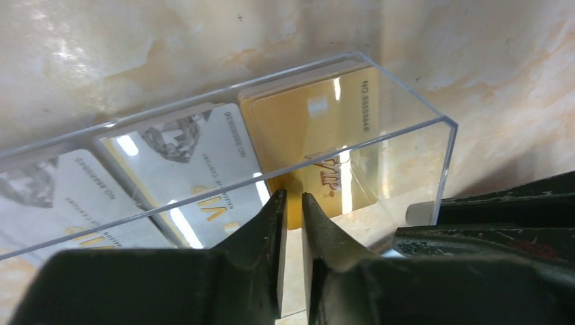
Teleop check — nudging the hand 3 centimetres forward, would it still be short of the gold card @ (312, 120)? No.
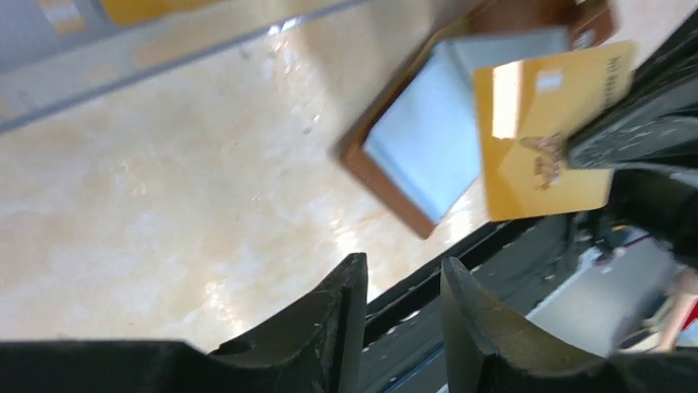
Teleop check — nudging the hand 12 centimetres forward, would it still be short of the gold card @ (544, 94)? No.
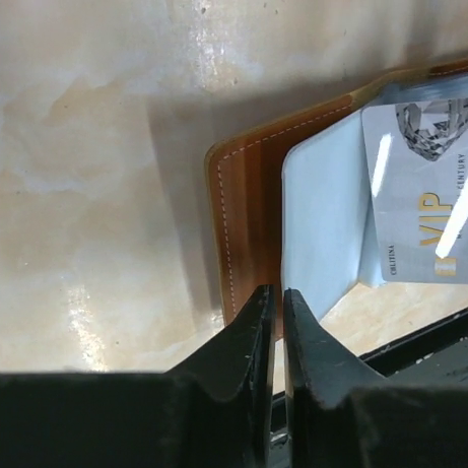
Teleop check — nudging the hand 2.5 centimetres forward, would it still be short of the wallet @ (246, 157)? Yes.
